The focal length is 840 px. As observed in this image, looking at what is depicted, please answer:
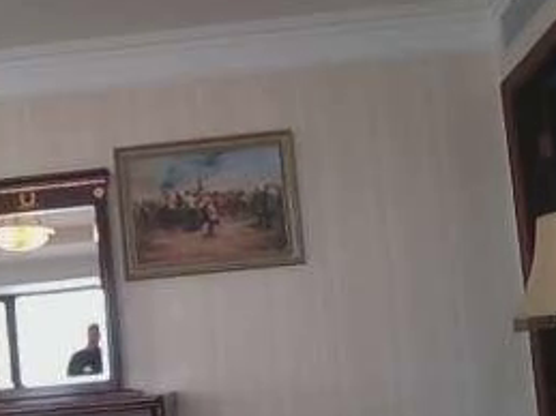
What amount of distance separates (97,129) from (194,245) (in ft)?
2.18

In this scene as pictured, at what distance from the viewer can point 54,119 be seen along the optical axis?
3.67 metres

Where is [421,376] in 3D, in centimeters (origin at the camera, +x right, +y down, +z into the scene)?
(59.4, 70.5, 351.3)

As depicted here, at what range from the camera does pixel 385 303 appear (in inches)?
140.42

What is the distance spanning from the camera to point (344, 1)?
11.901 ft

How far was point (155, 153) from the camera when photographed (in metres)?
3.65

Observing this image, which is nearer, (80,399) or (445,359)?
(80,399)

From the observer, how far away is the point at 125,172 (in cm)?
363.2

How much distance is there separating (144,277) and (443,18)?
1702mm

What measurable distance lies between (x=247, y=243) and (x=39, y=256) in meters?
0.89

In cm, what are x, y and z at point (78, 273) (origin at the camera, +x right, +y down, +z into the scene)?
(-84.8, 28.0, 352.1)

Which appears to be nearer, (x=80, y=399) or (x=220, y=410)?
(x=80, y=399)

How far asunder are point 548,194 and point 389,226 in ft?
2.08

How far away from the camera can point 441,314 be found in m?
3.56

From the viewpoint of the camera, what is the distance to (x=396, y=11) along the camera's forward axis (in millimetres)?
3769

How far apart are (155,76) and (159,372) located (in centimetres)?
128.6

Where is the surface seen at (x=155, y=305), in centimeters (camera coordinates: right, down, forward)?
(-52.0, 41.8, 353.5)

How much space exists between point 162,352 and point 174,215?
1.932 feet

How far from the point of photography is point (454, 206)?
365.2cm

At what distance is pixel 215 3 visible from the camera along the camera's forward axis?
11.437 feet
